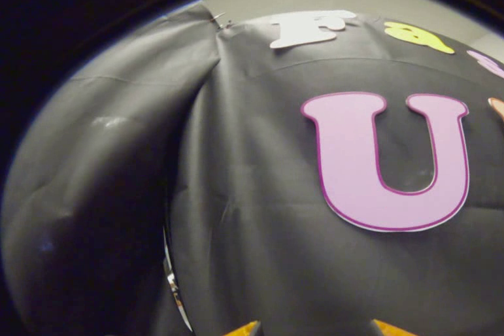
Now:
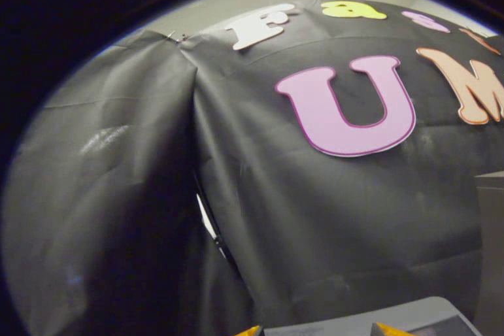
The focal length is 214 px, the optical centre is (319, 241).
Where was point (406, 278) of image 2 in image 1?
out of view
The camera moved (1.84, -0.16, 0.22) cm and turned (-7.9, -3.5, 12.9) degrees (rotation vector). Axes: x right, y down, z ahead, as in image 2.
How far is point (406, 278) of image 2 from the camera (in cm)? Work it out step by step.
In image 1: out of view, so can't triangulate
Estimated depth ≈ 34.8 cm
